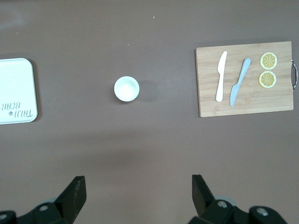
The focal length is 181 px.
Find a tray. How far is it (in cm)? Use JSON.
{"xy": [16, 91], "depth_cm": 61.9}
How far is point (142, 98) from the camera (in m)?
0.629
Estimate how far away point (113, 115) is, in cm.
63.1
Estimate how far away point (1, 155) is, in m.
0.632
